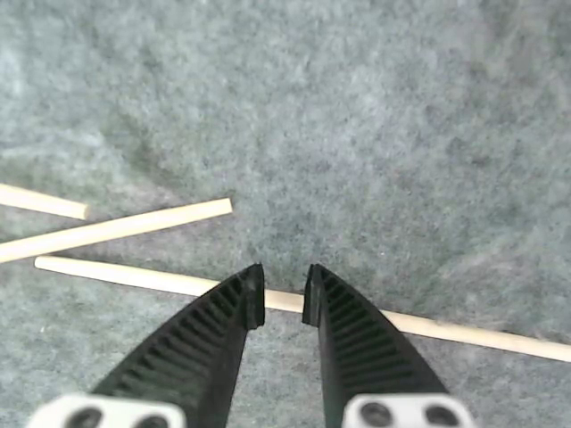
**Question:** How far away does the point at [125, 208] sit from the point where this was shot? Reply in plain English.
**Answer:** From the viewpoint of this photo, the point at [125, 208] is 0.126 m away.

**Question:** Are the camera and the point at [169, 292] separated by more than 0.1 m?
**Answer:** yep

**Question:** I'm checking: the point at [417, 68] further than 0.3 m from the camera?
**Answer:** nope

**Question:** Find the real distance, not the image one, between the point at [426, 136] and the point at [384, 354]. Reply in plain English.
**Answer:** Measured in 3D, the distance from the point at [426, 136] to the point at [384, 354] is 0.070 m.

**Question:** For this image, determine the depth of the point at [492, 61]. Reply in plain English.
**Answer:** The z-distance from the camera to the point at [492, 61] is 0.121 m.

